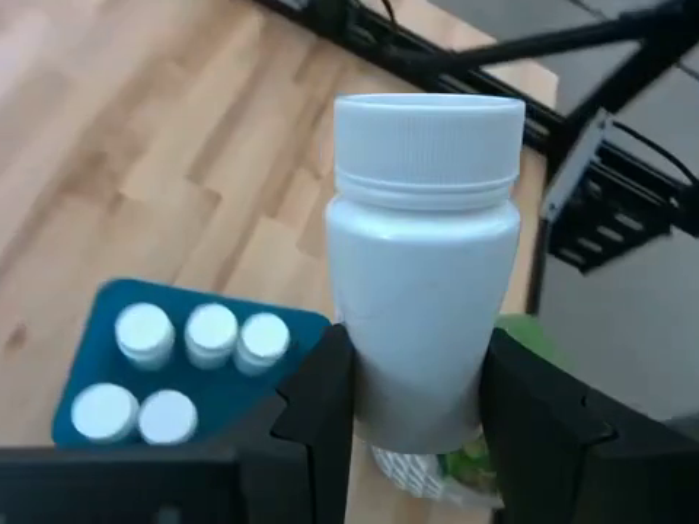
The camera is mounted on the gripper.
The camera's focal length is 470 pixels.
[INFO] nearest to cam (the held pill bottle located at 425,277|the basket located at 99,328): The held pill bottle.
[INFO] distance between the basket located at 99,328 and the surface at 468,313: 356 millimetres.
[INFO] the surface at 615,435 depth estimate: 58 millimetres.
[INFO] viewer distance to the surface at 10,25: 498 millimetres.
[INFO] nearer the camera, the surface at 176,278 or the surface at 658,417: The surface at 176,278.
[INFO] distance camera to the surface at 351,72: 616 millimetres.
